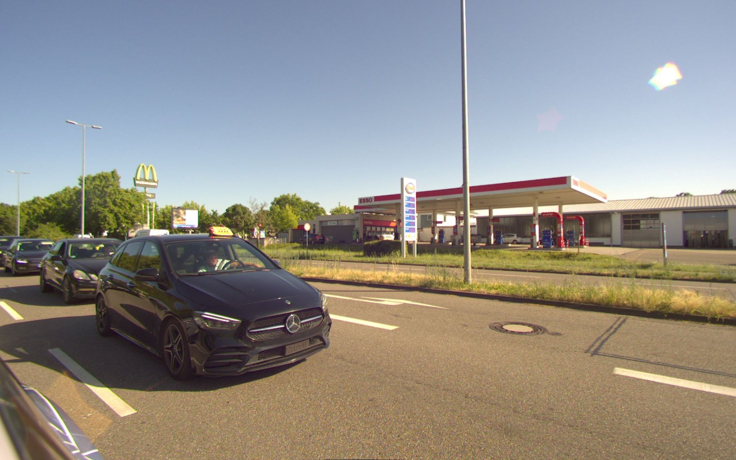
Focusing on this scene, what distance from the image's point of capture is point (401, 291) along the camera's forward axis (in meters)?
10.1

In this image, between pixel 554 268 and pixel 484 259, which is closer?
pixel 554 268

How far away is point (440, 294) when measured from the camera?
940cm

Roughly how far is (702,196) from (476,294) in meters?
59.5

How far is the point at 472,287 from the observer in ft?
30.4

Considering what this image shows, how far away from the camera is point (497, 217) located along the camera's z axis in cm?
5804

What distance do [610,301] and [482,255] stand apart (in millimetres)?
24861

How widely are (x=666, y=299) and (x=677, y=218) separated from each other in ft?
159

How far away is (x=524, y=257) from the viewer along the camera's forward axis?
29.5 meters

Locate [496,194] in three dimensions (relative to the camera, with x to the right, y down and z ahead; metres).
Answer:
(12.19, -3.04, 34.78)

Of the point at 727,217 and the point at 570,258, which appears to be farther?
the point at 727,217

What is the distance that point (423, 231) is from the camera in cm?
6709

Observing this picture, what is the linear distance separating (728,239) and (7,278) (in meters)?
60.6

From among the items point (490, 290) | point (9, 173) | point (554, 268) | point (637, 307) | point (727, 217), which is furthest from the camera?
point (9, 173)

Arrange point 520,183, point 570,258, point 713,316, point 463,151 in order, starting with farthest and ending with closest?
point 520,183, point 570,258, point 463,151, point 713,316

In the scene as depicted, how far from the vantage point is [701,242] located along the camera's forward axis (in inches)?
1724

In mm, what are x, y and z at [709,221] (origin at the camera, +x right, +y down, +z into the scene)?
(38870, -817, 42820)

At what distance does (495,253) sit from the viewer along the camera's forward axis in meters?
31.6

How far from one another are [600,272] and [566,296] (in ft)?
42.0

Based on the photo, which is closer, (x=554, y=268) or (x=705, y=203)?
(x=554, y=268)

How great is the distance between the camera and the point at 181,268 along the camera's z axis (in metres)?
5.39

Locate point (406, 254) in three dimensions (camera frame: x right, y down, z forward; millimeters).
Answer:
(3843, 2197, 32996)

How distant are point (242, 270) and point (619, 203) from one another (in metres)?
61.0
